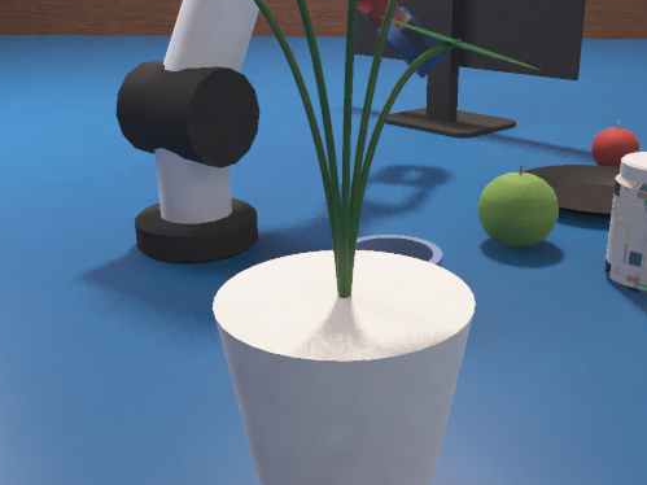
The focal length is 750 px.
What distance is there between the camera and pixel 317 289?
1.311 feet

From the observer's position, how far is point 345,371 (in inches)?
13.01

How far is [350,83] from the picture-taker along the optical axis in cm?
34.9

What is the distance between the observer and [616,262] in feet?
2.239

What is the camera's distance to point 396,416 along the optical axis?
35.0 cm

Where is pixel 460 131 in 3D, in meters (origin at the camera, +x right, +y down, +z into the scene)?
(0.241, -0.195, 1.298)

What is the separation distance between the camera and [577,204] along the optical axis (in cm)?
91.6

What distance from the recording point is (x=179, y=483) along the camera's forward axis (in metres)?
0.444

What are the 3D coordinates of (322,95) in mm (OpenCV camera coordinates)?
(-1, -69, 350)

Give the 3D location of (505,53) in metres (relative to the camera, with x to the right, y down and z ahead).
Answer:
(0.314, -0.326, 1.271)

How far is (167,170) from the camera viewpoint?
76.1 cm

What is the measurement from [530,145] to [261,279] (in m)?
0.921

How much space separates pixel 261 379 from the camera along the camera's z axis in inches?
13.79
